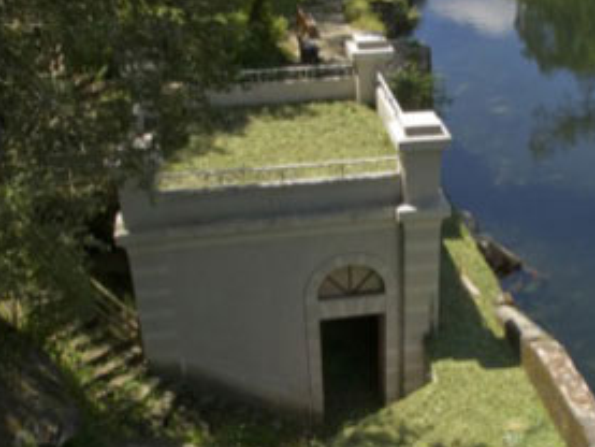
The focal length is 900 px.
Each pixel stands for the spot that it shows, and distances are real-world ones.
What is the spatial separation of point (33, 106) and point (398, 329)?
7178mm

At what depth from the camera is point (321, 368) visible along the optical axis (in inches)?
647

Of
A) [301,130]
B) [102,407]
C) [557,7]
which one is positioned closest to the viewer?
[102,407]

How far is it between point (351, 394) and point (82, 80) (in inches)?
301

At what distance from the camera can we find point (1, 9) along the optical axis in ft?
39.0

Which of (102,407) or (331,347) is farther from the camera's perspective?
(331,347)

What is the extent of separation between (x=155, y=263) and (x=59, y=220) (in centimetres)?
178

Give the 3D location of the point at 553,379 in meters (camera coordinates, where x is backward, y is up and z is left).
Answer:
(-13.29, -2.37, -3.89)

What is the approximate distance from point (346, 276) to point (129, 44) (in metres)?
5.49

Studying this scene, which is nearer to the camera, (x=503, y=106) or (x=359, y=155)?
(x=359, y=155)

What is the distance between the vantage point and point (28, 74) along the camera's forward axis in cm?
1212

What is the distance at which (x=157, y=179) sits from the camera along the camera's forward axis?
14942 millimetres

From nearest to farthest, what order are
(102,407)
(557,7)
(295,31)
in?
1. (102,407)
2. (295,31)
3. (557,7)

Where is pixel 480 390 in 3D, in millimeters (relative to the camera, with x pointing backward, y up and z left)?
(-14589, -2761, -3024)

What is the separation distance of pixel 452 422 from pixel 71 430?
567 centimetres

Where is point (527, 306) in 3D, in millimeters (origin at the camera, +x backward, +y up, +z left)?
(-22715, -2130, -5938)

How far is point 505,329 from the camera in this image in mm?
15805

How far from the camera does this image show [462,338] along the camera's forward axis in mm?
16081

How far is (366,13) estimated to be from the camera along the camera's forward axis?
34.7 m

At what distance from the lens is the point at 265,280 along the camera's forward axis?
15.3 meters

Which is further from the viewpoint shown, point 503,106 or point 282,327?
point 503,106

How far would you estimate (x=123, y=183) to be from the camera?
46.0 ft

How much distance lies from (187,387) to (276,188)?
3988 millimetres
